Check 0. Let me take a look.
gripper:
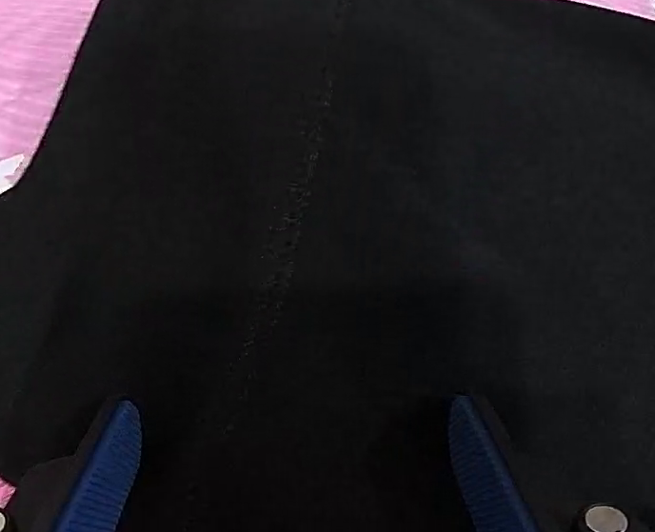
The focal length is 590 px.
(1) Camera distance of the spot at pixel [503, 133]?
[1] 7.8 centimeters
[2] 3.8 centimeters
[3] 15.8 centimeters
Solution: 3
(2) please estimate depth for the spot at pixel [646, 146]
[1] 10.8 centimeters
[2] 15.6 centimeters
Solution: 2
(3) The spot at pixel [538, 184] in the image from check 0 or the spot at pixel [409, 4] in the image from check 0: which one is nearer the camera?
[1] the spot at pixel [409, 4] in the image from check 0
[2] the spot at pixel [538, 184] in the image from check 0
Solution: 2
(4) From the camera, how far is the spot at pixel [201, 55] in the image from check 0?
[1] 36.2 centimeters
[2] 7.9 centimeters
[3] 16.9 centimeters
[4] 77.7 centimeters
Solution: 3
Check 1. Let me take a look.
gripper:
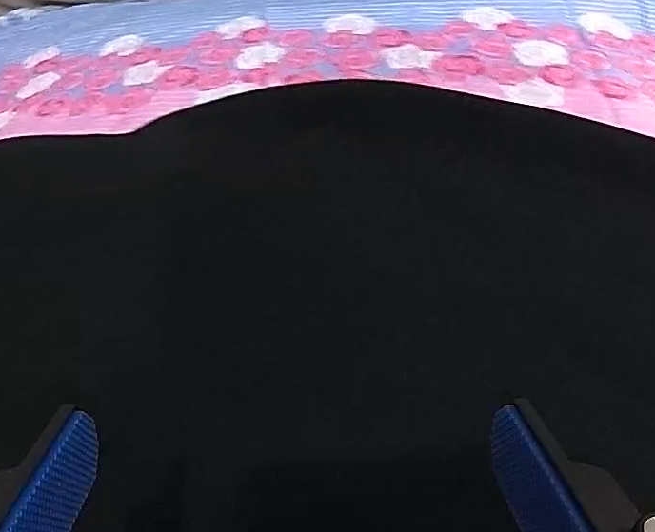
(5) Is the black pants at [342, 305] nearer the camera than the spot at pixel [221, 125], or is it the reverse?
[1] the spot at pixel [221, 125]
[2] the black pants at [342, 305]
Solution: 2
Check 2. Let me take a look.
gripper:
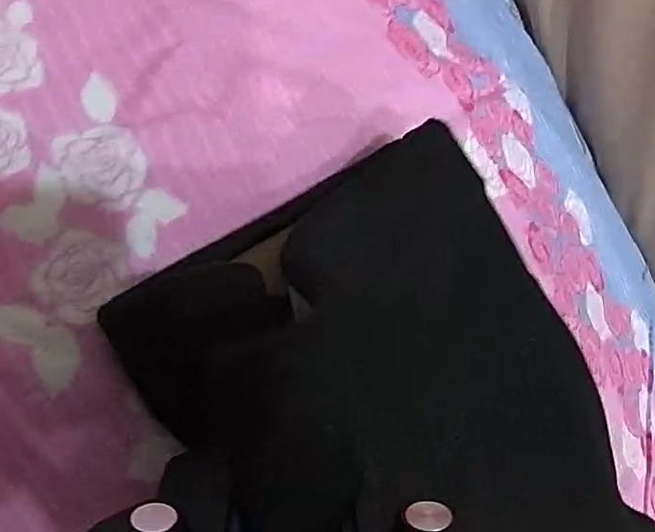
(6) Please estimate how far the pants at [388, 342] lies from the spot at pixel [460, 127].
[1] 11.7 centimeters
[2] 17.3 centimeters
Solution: 2
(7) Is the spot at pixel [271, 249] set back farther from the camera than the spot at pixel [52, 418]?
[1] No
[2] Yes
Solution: 2
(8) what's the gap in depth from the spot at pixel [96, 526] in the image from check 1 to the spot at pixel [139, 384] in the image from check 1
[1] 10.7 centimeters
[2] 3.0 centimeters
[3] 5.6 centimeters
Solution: 2
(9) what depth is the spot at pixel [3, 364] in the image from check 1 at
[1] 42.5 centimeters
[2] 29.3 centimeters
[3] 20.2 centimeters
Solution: 3
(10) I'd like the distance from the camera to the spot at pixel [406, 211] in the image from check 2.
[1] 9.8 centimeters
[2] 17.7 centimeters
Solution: 2
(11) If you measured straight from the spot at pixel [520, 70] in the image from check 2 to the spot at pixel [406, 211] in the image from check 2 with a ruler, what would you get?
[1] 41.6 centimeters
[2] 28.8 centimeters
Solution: 2
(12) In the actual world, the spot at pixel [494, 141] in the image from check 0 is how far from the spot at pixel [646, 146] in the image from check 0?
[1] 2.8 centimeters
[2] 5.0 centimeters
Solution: 2
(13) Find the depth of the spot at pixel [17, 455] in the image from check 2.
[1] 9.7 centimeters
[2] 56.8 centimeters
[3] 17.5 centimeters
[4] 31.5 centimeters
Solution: 1
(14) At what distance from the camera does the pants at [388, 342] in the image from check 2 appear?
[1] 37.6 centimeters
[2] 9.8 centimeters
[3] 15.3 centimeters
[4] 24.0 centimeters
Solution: 3
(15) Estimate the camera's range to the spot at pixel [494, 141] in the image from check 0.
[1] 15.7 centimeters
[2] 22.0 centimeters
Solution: 1
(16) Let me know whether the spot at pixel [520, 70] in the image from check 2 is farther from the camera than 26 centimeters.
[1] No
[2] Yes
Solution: 2
